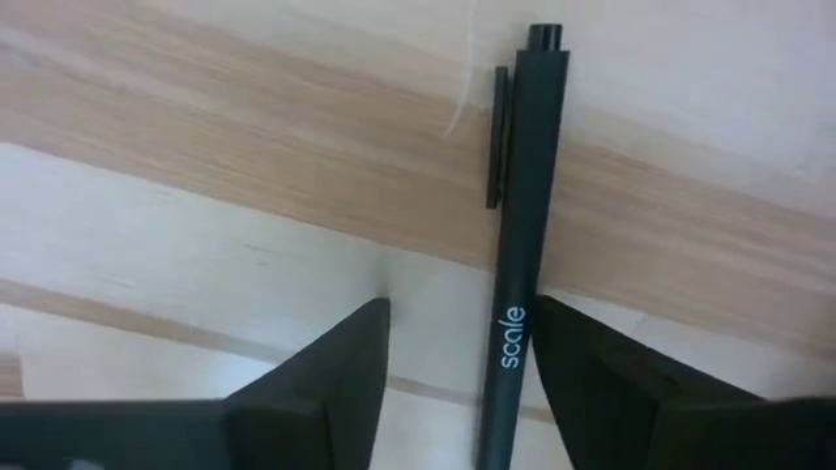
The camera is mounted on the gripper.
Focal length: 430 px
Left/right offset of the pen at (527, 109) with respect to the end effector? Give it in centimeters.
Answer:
It's 0.9 cm right.
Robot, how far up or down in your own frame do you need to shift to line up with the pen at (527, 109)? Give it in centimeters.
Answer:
Shift 5.0 cm up to line up.
